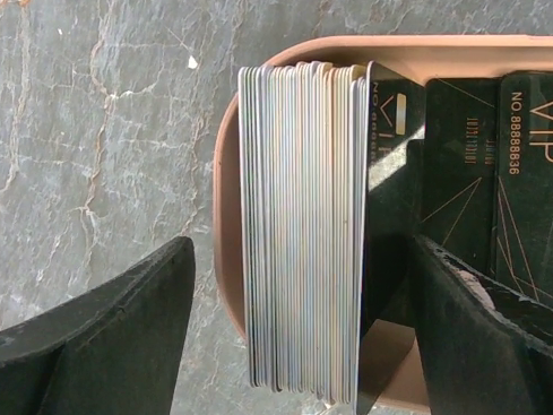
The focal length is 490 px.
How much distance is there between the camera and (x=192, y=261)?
0.145 meters

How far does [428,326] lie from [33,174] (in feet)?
0.630

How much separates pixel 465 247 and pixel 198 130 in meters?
0.109

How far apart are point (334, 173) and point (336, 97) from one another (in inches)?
0.69

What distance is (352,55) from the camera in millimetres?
130

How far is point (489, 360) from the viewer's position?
0.081 m

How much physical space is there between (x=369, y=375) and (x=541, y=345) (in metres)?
0.066

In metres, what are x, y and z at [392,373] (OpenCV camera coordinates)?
(0.032, 0.045, 0.133)

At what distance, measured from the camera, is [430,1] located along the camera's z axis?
15.4 centimetres

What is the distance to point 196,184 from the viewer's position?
20.0 cm

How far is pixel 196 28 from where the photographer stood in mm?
187

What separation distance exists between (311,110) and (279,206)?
0.024 metres

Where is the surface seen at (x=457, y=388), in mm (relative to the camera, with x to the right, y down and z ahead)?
(37, 37, 98)

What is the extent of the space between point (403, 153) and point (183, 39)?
104 mm

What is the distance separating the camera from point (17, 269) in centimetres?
24.7

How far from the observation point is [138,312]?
3.92 inches

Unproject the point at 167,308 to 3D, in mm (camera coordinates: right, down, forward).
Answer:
(-26, 24, 120)

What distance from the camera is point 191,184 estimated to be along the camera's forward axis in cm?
20.0

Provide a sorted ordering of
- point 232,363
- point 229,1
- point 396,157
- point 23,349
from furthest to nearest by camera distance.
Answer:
point 232,363, point 229,1, point 396,157, point 23,349

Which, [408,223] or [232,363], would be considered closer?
[408,223]

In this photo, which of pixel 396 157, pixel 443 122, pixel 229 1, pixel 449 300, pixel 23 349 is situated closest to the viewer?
pixel 23 349

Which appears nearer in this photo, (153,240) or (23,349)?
(23,349)

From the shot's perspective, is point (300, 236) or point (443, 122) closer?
point (300, 236)
